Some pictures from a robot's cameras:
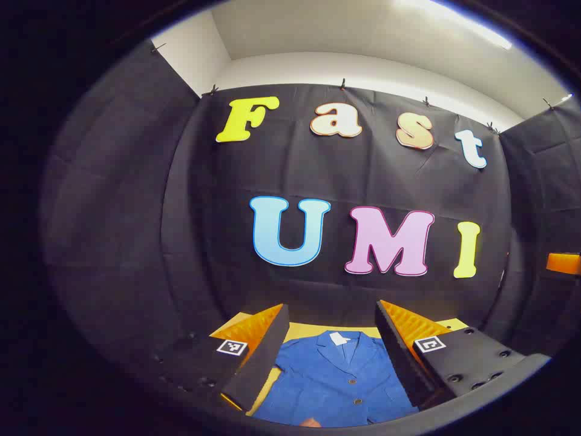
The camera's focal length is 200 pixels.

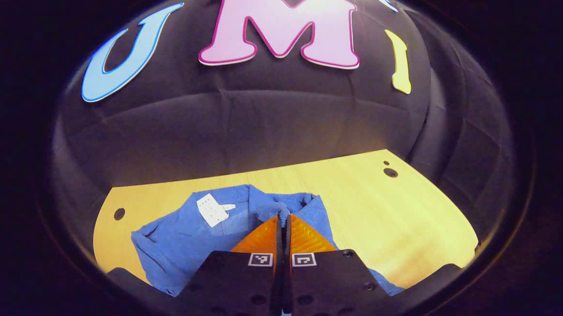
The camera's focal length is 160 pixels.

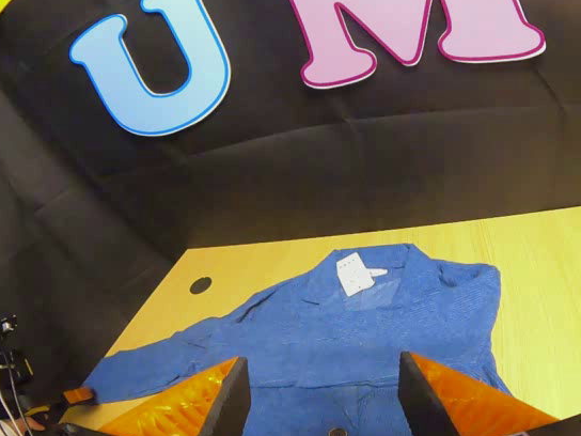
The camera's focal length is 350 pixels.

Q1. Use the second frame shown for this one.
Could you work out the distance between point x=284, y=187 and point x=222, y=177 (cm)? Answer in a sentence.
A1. The Euclidean distance from point x=284, y=187 to point x=222, y=177 measures 17.0 centimetres.

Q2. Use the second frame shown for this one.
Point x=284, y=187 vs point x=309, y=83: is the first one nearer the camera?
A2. nope

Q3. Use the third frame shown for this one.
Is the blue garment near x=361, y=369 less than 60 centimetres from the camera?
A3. yep

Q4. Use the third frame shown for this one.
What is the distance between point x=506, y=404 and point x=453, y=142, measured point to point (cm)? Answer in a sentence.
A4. A string stretched from point x=506, y=404 to point x=453, y=142 would measure 49.0 centimetres.

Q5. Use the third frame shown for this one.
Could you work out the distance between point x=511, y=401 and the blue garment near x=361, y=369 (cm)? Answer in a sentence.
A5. Measured point to point, point x=511, y=401 and the blue garment near x=361, y=369 are 34.4 centimetres apart.

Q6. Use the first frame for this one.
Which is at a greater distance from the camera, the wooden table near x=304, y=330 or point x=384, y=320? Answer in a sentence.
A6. Ranking the wooden table near x=304, y=330 and point x=384, y=320 by depth, the farther comes out as the wooden table near x=304, y=330.

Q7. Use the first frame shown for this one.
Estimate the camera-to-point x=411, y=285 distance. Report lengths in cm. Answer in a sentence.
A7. Relative to the camera, point x=411, y=285 sits at a depth of 66.4 centimetres.

